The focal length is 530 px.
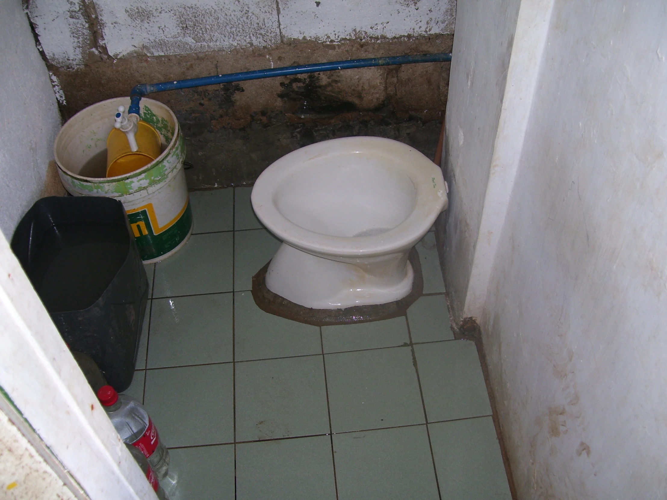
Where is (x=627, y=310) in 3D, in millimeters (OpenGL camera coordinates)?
(426, -87, -771)

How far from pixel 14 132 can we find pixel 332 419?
126cm

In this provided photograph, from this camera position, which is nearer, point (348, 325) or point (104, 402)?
point (104, 402)

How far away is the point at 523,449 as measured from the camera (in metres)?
1.31

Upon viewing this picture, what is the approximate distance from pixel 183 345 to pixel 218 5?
1.11m

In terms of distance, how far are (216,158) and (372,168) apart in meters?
0.75

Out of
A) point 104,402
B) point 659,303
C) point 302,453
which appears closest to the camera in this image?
point 659,303

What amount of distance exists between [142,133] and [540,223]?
1.36 m

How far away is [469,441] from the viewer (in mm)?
1495

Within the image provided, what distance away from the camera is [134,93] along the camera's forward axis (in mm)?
1797

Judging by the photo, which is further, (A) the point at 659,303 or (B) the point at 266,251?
(B) the point at 266,251

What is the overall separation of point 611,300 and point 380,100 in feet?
4.51

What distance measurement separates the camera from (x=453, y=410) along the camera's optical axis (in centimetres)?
156

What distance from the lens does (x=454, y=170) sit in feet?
5.37

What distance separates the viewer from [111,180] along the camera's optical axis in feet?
5.32

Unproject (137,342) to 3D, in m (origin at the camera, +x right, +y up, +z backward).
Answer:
(-0.63, -0.30, -1.71)

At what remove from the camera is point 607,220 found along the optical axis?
81cm

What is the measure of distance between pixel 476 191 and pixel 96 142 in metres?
1.35

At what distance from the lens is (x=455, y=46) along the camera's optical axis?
61.8 inches

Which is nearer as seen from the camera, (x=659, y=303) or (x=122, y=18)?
(x=659, y=303)

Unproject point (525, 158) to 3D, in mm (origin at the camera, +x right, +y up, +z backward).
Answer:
(418, 199, -1159)

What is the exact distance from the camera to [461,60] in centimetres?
149

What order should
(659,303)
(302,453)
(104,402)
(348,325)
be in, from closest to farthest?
(659,303) < (104,402) < (302,453) < (348,325)
